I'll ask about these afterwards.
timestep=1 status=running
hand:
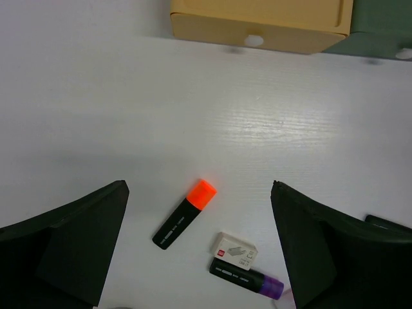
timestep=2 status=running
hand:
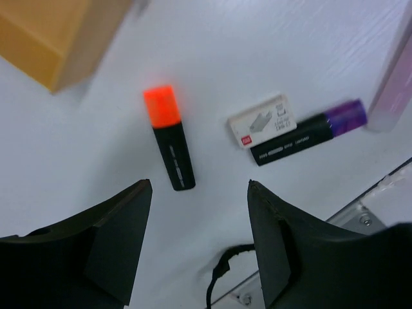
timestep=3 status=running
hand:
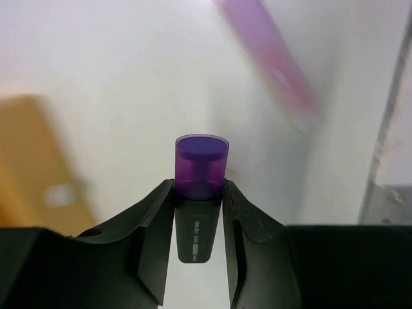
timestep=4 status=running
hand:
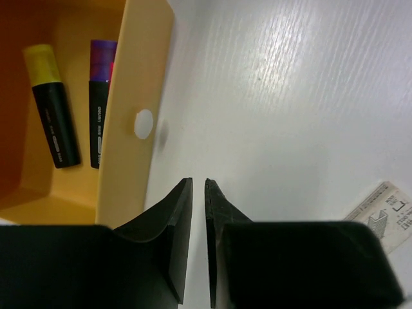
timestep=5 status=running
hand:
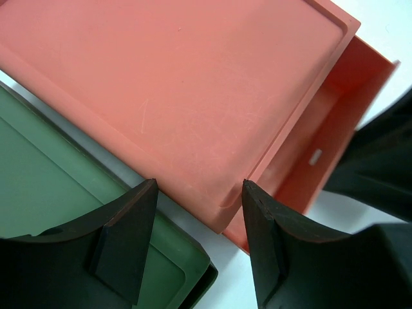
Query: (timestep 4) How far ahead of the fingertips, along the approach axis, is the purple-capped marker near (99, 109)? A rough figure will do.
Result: About 87 mm.
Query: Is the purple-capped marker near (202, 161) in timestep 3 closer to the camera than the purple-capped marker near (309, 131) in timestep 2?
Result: Yes.
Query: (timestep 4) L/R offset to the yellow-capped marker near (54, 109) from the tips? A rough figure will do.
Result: 131 mm left.
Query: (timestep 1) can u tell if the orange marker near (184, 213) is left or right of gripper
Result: Left.
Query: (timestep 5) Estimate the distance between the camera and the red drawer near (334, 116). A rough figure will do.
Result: About 232 mm.
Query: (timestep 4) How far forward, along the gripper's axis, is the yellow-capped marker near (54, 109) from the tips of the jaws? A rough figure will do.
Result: About 94 mm.
